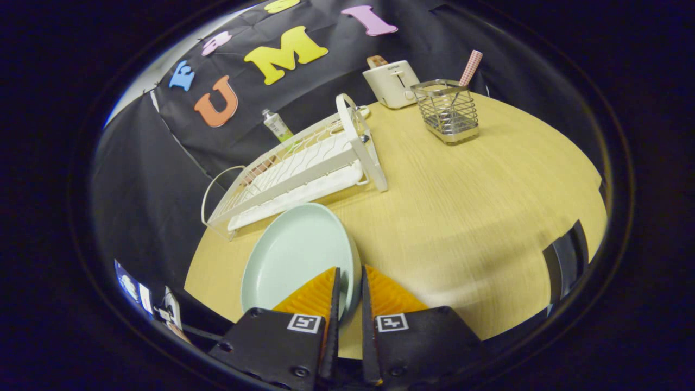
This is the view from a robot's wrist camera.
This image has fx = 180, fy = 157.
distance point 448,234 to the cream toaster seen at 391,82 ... 46.1 cm
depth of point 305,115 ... 73.5 cm
